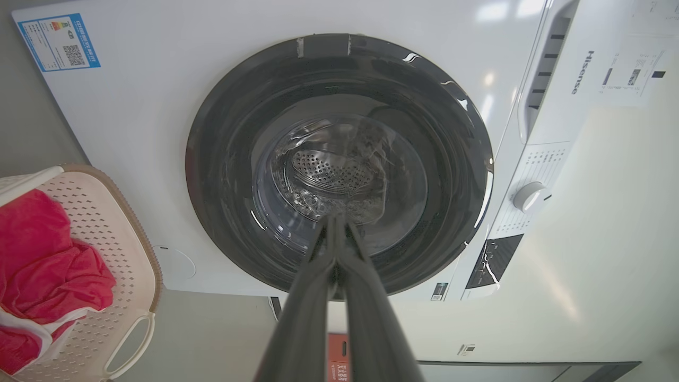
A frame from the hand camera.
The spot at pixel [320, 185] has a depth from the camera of 0.565 m.
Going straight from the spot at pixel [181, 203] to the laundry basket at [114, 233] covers 0.131 m.
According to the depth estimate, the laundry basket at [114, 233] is 0.487 m from the camera.
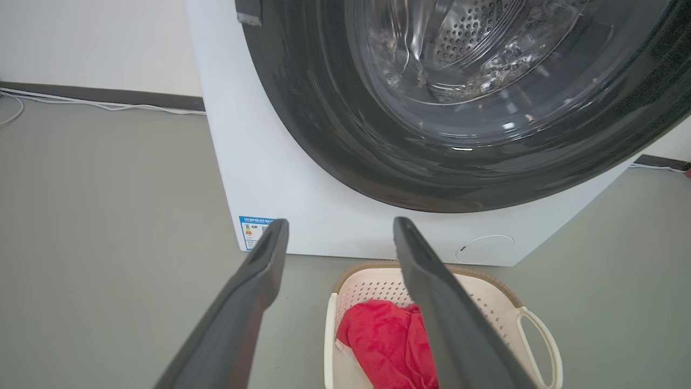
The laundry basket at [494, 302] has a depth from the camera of 0.473 m.
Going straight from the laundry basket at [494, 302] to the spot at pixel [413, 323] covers 0.153 m.
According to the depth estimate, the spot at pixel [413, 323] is 0.465 m from the camera.
